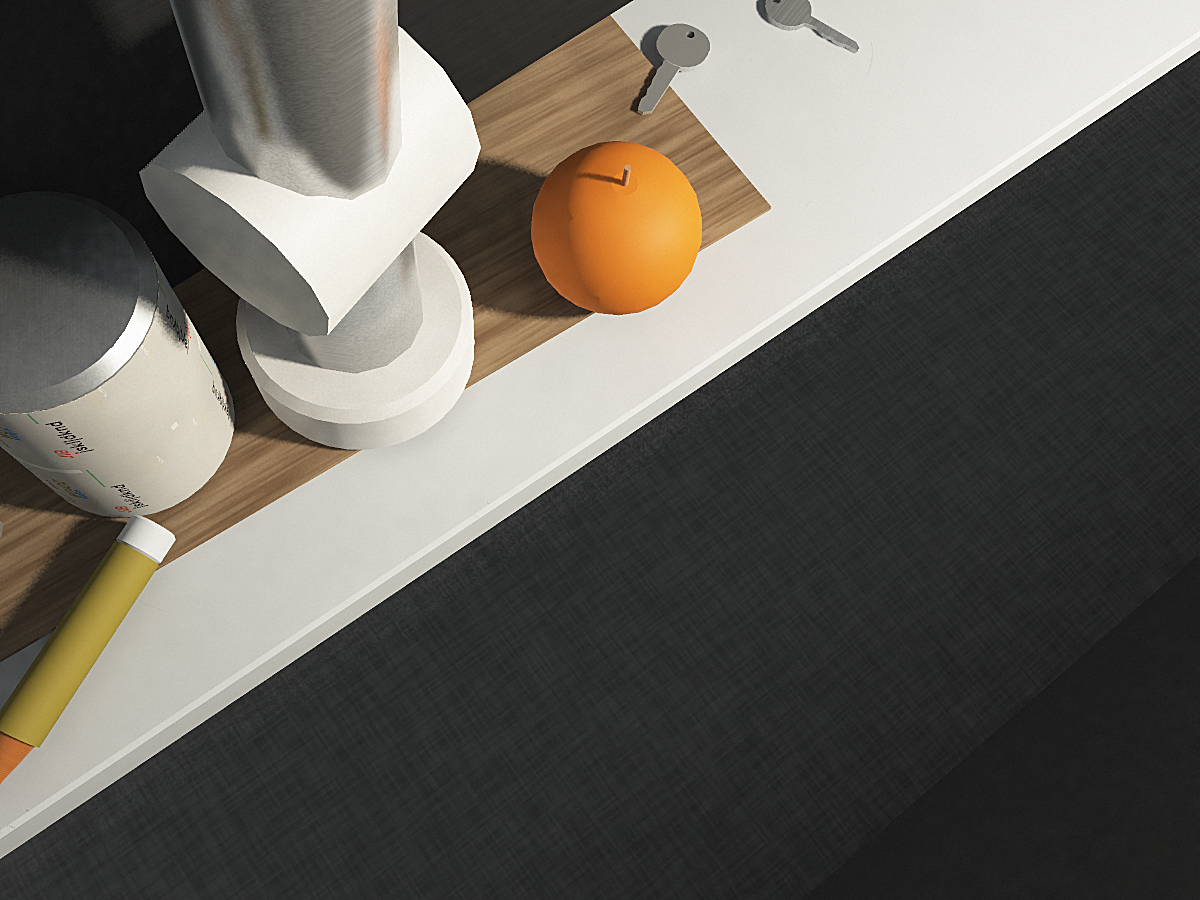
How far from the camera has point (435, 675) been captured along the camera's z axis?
3.819ft

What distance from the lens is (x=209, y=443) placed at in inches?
15.56

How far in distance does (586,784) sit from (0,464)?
2.731 ft

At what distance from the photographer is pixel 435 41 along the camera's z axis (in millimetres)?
437

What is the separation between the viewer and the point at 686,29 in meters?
0.509

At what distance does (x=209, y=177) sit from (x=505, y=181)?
0.206 meters

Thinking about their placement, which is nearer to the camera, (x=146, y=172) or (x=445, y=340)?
(x=146, y=172)

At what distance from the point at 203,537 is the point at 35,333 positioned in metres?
0.116

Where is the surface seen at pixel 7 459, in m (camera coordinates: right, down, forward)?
(-0.225, 0.004, 0.412)

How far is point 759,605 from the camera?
1.222 m

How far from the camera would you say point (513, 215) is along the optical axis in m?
0.469

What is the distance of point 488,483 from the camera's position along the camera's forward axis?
427mm

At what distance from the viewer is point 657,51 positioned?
50.4 cm

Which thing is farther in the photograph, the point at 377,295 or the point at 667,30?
the point at 667,30

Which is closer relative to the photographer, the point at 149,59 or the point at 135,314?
the point at 135,314

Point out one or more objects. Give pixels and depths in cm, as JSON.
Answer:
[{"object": "can", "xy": [102, 362], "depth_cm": 31.3}]

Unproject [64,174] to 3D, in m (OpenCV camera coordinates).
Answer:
(-0.176, -0.090, 0.356)

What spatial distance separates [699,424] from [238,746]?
2.038 ft
